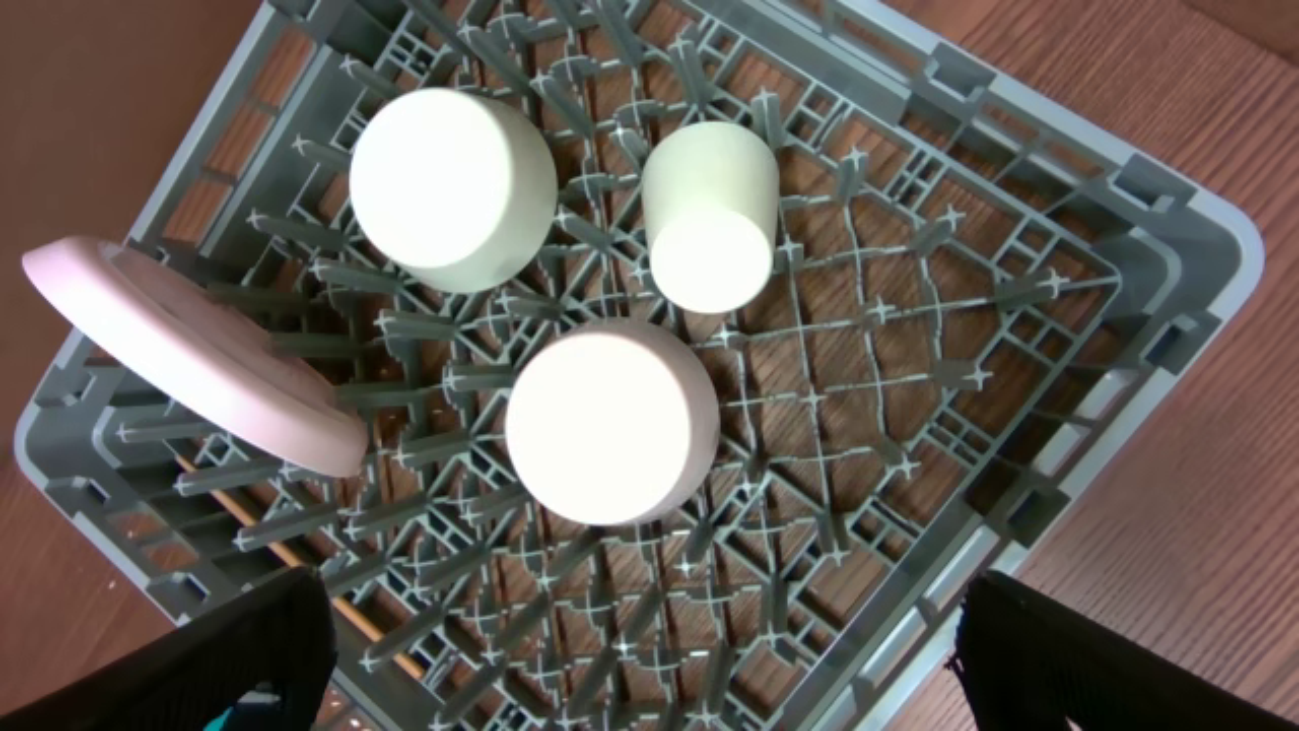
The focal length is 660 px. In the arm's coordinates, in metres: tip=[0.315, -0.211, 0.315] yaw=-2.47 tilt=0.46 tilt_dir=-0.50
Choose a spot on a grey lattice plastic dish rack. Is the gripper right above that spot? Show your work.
Grey lattice plastic dish rack: pixel (778, 620)
Where the gripper would land: (744, 419)
Offset right in the image ≈ 0.021 m
Offset up in the image ≈ -0.110 m
Image right, in the arm's axes = (cos(yaw), sin(yaw)) = (cos(-2.47), sin(-2.47)) = (-0.783, -0.622)
Image up, in the arm's axes = (-sin(yaw), cos(yaw)) = (0.622, -0.783)
Move = offset right * image right + offset up * image up = 0.021 * (-0.783, -0.622) + (-0.110) * (0.622, -0.783) = (-0.085, 0.073) m
Goal = tip + move = (0.315, -0.211) + (-0.085, 0.073) = (0.230, -0.138) m
Length of the move = sqrt((-0.085)^2 + 0.073^2) = 0.112 m
Lined up (within 0.02 m)? 0.112 >= 0.02, so no
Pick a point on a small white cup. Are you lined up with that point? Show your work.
Small white cup: pixel (453, 183)
Where the gripper would land: (744, 419)
Offset right in the image ≈ -0.154 m
Offset up in the image ≈ 0.130 m
Image right, in the arm's axes = (cos(yaw), sin(yaw)) = (cos(-2.47), sin(-2.47)) = (-0.783, -0.622)
Image up, in the arm's axes = (-sin(yaw), cos(yaw)) = (0.622, -0.783)
Move = offset right * image right + offset up * image up = -0.154 * (-0.783, -0.622) + 0.130 * (0.622, -0.783) = (0.201, -0.006) m
Goal = tip + move = (0.315, -0.211) + (0.201, -0.006) = (0.516, -0.217) m
Length of the move = sqrt(0.201^2 + (-0.006)^2) = 0.201 m
Lined up (within 0.02 m)? 0.201 >= 0.02, so no
